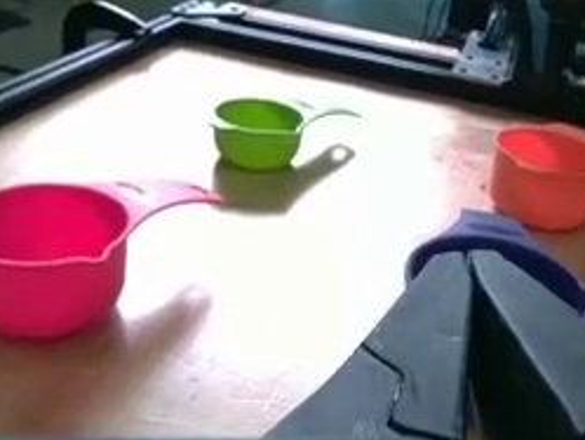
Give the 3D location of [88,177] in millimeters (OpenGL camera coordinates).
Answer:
(-133, 29, -527)

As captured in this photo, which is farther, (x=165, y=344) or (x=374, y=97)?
(x=374, y=97)

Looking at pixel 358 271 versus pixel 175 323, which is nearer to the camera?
pixel 175 323

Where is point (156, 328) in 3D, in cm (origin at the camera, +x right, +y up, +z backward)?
(-6.5, -5.2, -39.0)

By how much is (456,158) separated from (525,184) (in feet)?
0.39

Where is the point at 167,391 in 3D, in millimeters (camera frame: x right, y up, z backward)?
(-53, -75, -351)

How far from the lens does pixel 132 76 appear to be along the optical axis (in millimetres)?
718

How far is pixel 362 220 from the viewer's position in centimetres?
50.9

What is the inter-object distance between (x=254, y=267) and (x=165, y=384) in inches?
4.34

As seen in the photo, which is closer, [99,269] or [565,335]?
[565,335]

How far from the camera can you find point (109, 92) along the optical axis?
26.49 inches

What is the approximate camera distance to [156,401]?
1.130 ft

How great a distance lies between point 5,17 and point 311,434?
13.902ft

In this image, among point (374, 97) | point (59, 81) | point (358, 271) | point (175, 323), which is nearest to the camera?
point (175, 323)

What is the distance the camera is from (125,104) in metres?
0.65

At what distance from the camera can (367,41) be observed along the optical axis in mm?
850

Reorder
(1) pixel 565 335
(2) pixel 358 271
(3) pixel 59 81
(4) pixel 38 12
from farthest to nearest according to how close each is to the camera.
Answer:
(4) pixel 38 12, (3) pixel 59 81, (2) pixel 358 271, (1) pixel 565 335

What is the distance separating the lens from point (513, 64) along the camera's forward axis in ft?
2.55

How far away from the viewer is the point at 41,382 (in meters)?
0.35

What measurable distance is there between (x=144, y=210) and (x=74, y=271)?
0.06 m

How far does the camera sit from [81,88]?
67.8 centimetres

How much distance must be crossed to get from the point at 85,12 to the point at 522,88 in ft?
1.44
